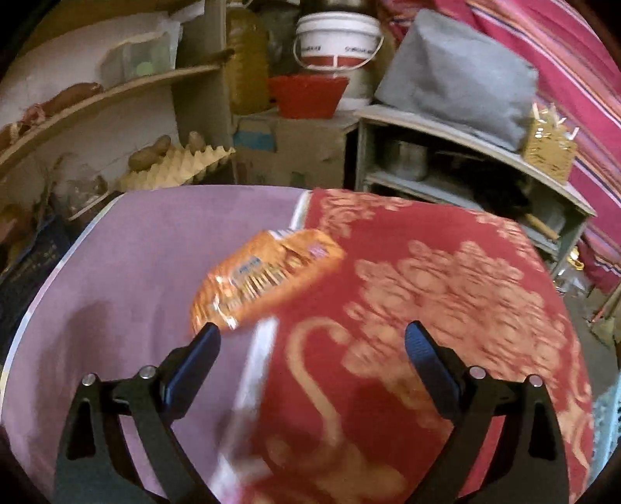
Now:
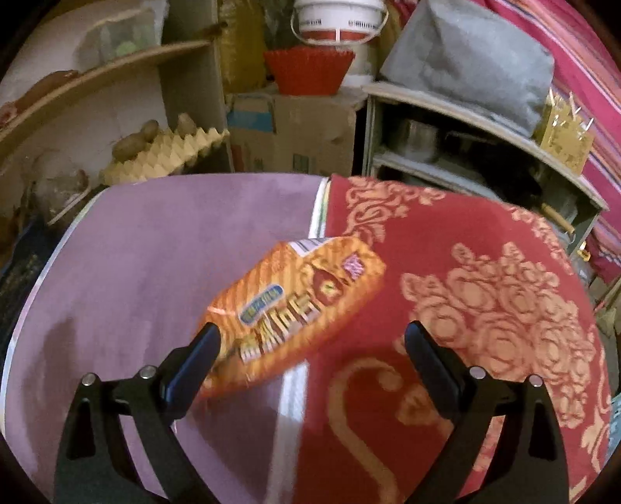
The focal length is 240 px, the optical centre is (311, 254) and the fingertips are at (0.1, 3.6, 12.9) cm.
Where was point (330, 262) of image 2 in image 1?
[298, 246]
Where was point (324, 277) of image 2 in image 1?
[293, 256]
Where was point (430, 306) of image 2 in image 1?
[381, 284]
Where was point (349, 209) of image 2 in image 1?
[323, 213]
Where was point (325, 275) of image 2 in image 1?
[294, 254]
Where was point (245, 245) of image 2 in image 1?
[239, 238]
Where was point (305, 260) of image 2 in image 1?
[280, 243]
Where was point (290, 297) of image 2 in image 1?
[266, 267]
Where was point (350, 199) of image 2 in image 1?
[325, 206]
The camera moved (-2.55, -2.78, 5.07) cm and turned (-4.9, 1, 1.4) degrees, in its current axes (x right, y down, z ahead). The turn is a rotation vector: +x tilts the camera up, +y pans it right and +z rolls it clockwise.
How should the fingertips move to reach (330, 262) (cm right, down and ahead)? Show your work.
Same point in image 1: (298, 246)
Lens distortion: small
Without the rotation = (298, 246) rotated by (4.9, -1, -1.4) degrees = (293, 226)
Parallax in x = 293 - 330 = -37 px
Pixels from centre = 293 - 311 = -18 px
Depth = (focal length * move right - pixels from centre * move ahead) / parallax = (240 * (-2.55) - (-18) * 5.07) / (-37) = (-612 - (-91.26)) / (-37) = -520.74 / (-37) = 14.1 cm
Right of the camera = (x - centre x) * depth / focal length = (330 - 311) * 14.1 / 240 = 1.1 cm
Down from the camera = (y - centre y) * depth / focal length = (262 - 254) * 14.1 / 240 = 0.5 cm
Offset = (right, down, depth) - fingertips = (1.1, 0.5, 14.1) - (0.1, 3.6, 12.9) = (1.0, -3.1, 1.2) cm
Is that point where the fingertips would close? no
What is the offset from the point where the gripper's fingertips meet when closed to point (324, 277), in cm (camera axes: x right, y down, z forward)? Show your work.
Same point in image 1: (293, 256)
Lens distortion: small
Without the rotation = (293, 256) rotated by (4.9, -1, -1.4) degrees = (289, 236)
Parallax in y = 236 - 277 = -41 px
Pixels from centre = 236 - 254 = -18 px
Depth = (focal length * move down - pixels from centre * move ahead) / parallax = (240 * (-2.78) - (-18) * 5.07) / (-41) = (-667.2 - (-91.26)) / (-41) = -575.94 / (-41) = 14.0 cm
Right of the camera = (x - centre x) * depth / focal length = (324 - 311) * 14.0 / 240 = 0.8 cm
Down from the camera = (y - centre y) * depth / focal length = (277 - 254) * 14.0 / 240 = 1.3 cm
Offset = (right, down, depth) - fingertips = (0.8, 1.3, 14.0) - (0.1, 3.6, 12.9) = (0.7, -2.3, 1.1) cm
Is that point where the fingertips would close? no
